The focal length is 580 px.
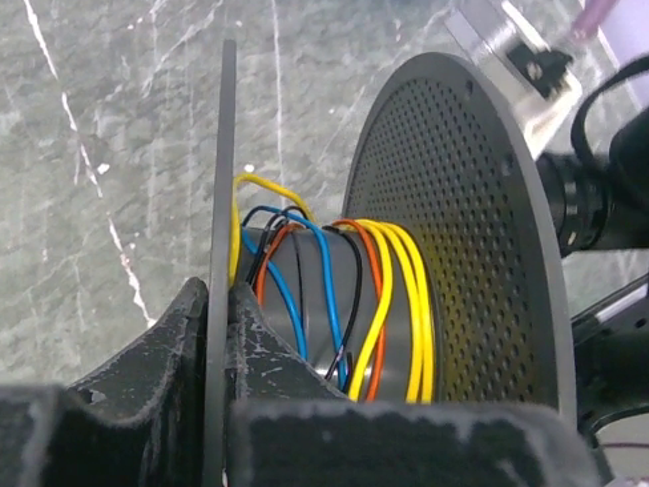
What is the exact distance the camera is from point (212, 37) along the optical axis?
1.509 feet

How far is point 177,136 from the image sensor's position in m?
0.426

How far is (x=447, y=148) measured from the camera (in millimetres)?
180

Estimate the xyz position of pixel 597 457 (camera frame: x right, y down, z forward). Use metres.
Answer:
(0.230, 0.182, 0.529)

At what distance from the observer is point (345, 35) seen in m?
0.524

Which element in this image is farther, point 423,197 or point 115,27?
point 115,27

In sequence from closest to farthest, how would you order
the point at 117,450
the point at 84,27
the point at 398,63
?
the point at 117,450 < the point at 84,27 < the point at 398,63

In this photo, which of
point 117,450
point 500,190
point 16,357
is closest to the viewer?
point 117,450

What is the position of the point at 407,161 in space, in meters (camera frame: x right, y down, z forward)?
(0.028, -0.029, 0.205)

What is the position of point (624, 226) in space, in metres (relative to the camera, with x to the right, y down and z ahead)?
(0.157, -0.009, 0.326)

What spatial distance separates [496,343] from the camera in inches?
5.94

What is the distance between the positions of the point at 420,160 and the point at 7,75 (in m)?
0.326

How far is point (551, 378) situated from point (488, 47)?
0.555ft

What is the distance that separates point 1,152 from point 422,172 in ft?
1.000

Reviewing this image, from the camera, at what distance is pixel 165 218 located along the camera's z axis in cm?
40.6

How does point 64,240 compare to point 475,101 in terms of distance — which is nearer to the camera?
point 475,101

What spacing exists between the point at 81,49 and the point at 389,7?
0.298m

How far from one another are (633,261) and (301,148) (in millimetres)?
371

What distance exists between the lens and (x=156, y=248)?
39.8cm

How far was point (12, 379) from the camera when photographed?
1.109 ft

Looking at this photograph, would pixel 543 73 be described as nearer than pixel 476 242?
No

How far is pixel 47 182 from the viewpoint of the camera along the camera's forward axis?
37.3 centimetres

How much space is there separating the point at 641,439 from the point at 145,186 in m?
0.484
